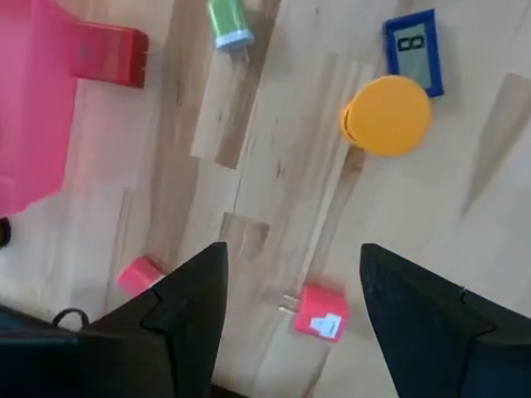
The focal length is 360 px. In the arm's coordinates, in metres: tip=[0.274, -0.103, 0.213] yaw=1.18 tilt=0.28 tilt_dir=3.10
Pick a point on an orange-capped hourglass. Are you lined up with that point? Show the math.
Orange-capped hourglass: at (386, 114)
Spot straight below the gripper: (294, 203)
Gap right in the picture ≈ 0.051 m
Gap up in the picture ≈ 0.060 m
Picture right, in the arm's axes = (cos(yaw), sin(yaw)) = (cos(1.18), sin(1.18)) = (0.381, 0.925)
Picture up, in the arm's axes = (-sin(yaw), cos(yaw)) = (-0.925, 0.381)
Move = gap right * picture right + gap up * picture up = 0.051 * (0.381, 0.925) + 0.060 * (-0.925, 0.381) = (-0.036, 0.070) m
Target = tip + move = (0.274, -0.103) + (-0.036, 0.070) = (0.238, -0.033) m
Distance to move = sqrt((-0.036)^2 + 0.070^2) = 0.079 m
Lined up (within 0.02 m)? 0.079 >= 0.02, so no
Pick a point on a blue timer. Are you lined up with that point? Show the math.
Blue timer: at (414, 50)
Spot straight below the gripper: (294, 203)
Gap right in the picture ≈ 0.090 m
Gap up in the picture ≈ 0.118 m
Picture right, in the arm's axes = (cos(yaw), sin(yaw)) = (cos(1.18), sin(1.18)) = (0.381, 0.925)
Picture up, in the arm's axes = (-sin(yaw), cos(yaw)) = (-0.925, 0.381)
Move = gap right * picture right + gap up * picture up = 0.090 * (0.381, 0.925) + 0.118 * (-0.925, 0.381) = (-0.075, 0.128) m
Target = tip + move = (0.274, -0.103) + (-0.075, 0.128) = (0.199, 0.025) m
Distance to move = sqrt((-0.075)^2 + 0.128^2) = 0.148 m
Lined up (within 0.02 m)? 0.148 >= 0.02, so no
